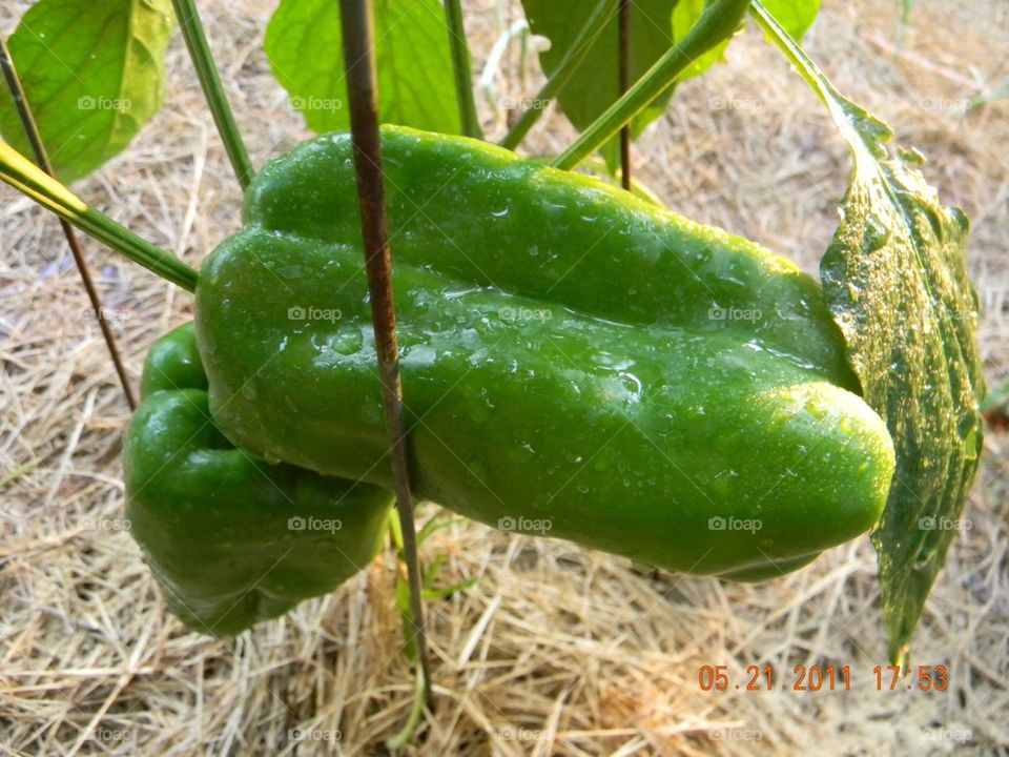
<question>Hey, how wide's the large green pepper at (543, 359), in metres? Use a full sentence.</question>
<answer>Side to side, the width of the large green pepper at (543, 359) is about 0.06m.</answer>
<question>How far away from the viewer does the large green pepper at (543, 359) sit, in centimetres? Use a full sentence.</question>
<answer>Looking through the camera, the large green pepper at (543, 359) is about 26cm away.</answer>
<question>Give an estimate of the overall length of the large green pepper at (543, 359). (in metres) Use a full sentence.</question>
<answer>The longest side of the large green pepper at (543, 359) is approximately 0.13m.</answer>
